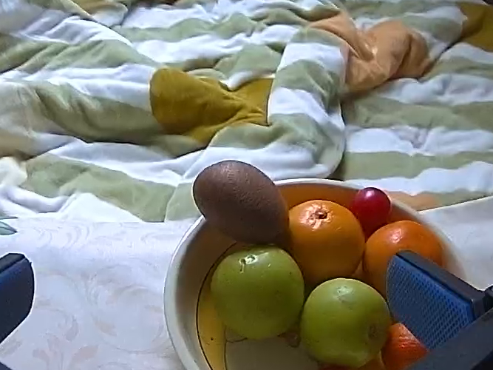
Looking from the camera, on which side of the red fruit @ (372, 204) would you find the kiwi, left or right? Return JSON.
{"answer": "left"}

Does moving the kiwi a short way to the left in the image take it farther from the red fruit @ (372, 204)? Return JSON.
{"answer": "yes"}

